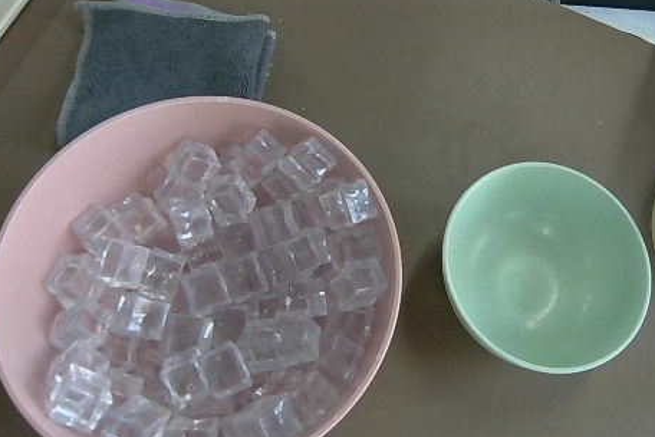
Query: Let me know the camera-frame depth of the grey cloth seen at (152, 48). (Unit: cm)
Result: ~46.9 cm.
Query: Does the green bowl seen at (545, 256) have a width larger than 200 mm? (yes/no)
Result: No.
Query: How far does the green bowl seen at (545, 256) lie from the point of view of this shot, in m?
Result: ~0.456 m.
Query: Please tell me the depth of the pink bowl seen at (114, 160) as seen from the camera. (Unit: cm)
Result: ~37.0 cm.
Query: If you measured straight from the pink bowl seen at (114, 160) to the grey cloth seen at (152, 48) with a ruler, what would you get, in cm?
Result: ~13.1 cm.
